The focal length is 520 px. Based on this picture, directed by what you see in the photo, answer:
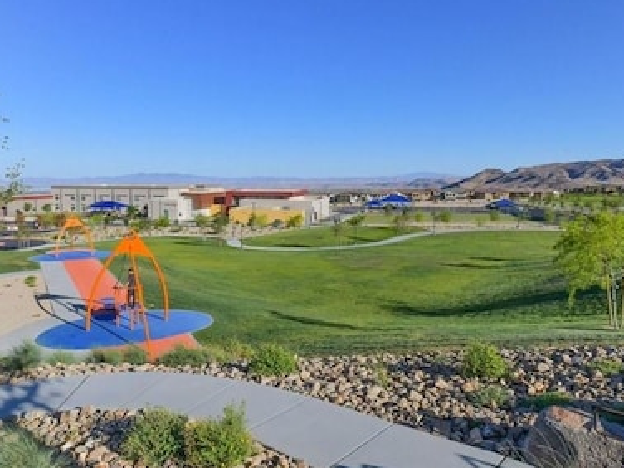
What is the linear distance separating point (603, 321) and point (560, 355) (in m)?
7.94

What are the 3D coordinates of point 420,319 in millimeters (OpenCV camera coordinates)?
(3716, 2913, 18035)

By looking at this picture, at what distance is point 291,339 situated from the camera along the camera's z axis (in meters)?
14.3

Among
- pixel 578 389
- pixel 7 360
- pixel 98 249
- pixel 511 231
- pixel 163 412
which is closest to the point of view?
pixel 163 412

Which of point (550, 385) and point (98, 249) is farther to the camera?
point (98, 249)

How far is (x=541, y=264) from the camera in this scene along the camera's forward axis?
96.5ft

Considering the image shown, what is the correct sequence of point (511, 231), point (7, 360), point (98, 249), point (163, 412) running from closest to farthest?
point (163, 412), point (7, 360), point (98, 249), point (511, 231)

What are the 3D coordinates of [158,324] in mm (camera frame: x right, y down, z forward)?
(-5335, 3128, 18131)

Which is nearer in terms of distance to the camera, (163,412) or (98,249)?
(163,412)

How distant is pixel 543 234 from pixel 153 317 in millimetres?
38533

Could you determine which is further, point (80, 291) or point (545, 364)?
point (80, 291)

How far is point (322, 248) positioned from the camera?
4154 centimetres

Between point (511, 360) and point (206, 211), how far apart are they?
66.8 m

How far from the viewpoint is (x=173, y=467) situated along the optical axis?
5383 millimetres

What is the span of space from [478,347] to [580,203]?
2545 inches

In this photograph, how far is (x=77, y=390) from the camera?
7.74m

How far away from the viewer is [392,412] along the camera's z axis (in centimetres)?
675

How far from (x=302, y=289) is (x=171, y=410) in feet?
60.7

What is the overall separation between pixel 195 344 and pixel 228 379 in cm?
735

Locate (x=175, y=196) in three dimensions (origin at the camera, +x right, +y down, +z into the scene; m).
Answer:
(-18.54, -5.08, 69.93)

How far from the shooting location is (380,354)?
10236 mm

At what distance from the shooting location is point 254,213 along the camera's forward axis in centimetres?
6169

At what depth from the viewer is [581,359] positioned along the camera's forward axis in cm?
881
